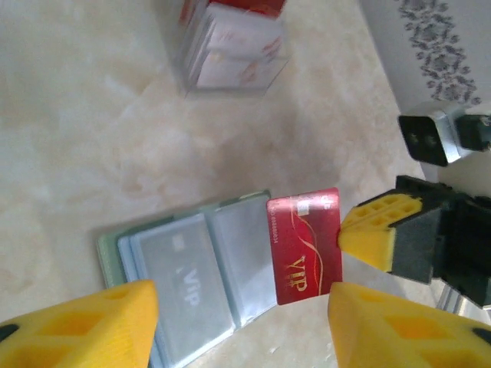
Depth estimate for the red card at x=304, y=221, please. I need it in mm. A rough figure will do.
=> 212 millimetres
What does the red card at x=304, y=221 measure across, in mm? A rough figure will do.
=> 48 millimetres
